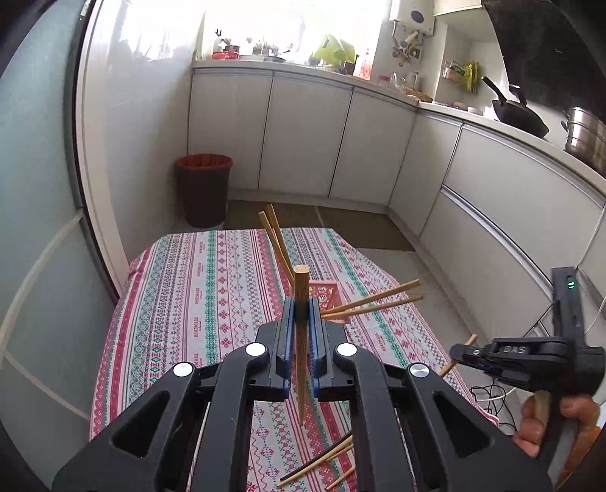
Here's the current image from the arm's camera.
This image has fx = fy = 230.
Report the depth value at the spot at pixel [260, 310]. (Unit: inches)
15.7
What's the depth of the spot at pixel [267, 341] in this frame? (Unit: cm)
8.7
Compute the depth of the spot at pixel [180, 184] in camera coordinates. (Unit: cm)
92.0
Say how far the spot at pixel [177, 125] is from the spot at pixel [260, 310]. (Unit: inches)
35.5
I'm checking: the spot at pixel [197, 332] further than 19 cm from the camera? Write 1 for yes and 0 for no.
1
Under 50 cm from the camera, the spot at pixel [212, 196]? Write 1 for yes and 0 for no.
0
